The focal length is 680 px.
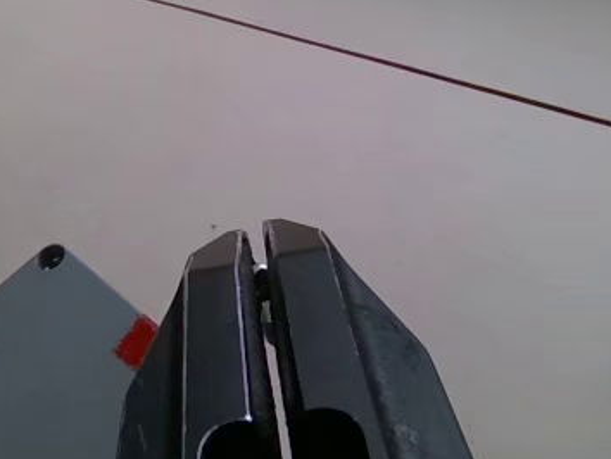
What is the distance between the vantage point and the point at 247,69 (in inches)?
11.13

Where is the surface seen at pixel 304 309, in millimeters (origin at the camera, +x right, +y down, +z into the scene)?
(0, 9, 73)

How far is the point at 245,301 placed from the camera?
7.6 cm

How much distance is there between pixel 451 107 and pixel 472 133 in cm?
1.5

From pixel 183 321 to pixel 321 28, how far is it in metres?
0.245

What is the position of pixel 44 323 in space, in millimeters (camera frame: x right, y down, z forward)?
(-56, 20, 140)

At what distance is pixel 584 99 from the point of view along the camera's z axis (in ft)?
0.837

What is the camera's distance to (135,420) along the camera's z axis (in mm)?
66

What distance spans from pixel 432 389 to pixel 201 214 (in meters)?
0.171

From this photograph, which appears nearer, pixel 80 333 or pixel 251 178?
pixel 80 333

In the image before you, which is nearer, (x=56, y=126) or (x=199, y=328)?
(x=199, y=328)

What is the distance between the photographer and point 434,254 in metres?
0.214

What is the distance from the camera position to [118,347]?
0.135 meters

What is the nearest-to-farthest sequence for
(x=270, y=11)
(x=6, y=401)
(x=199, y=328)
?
(x=199, y=328) < (x=6, y=401) < (x=270, y=11)

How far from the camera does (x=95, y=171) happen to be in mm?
251

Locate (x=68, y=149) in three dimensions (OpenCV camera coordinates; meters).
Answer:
(-0.096, -0.032, 0.263)

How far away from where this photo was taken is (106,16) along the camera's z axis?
1.076ft

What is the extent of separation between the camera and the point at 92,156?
0.257 metres

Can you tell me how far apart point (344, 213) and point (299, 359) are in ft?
0.528

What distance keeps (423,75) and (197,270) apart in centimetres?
20.9

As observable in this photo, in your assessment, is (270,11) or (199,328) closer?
(199,328)

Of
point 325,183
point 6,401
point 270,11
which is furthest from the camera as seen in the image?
point 270,11
